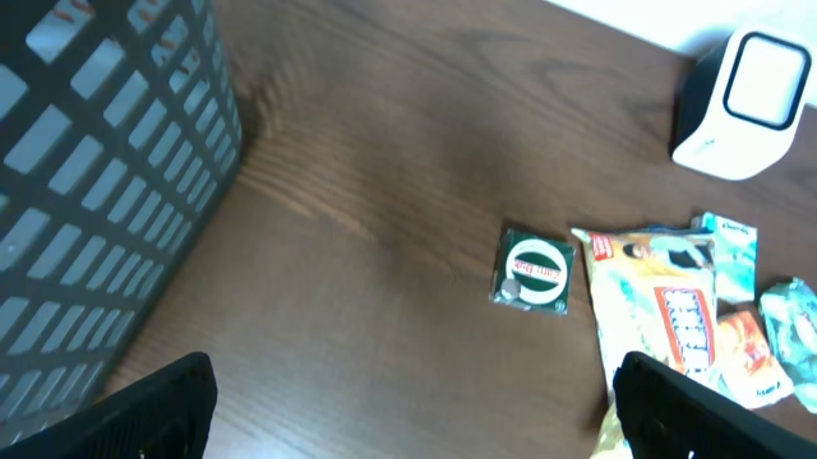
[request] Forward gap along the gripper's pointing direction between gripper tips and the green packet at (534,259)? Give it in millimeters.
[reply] 241 mm.
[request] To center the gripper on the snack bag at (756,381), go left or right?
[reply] Right.
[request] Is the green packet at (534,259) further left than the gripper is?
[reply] No.
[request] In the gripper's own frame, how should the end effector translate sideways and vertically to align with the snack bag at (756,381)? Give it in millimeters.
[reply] Right 293 mm, down 196 mm.
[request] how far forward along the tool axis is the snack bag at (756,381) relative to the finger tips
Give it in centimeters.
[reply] 18.5 cm.
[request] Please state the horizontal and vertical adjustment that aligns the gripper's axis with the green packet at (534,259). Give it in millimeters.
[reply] Right 107 mm, down 109 mm.
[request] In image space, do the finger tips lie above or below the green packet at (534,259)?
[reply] Below.
